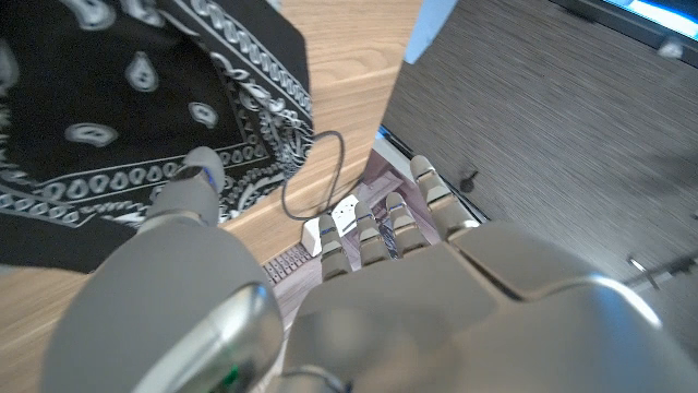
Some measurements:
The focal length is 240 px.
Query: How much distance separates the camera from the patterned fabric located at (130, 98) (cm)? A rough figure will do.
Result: 15 centimetres
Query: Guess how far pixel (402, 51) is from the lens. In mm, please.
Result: 357 millimetres
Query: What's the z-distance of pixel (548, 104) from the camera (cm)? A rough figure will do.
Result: 106 centimetres
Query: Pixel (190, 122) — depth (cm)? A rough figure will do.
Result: 18 centimetres
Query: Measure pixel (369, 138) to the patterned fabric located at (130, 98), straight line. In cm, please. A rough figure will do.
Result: 35 centimetres
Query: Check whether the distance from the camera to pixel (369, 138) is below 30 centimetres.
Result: no
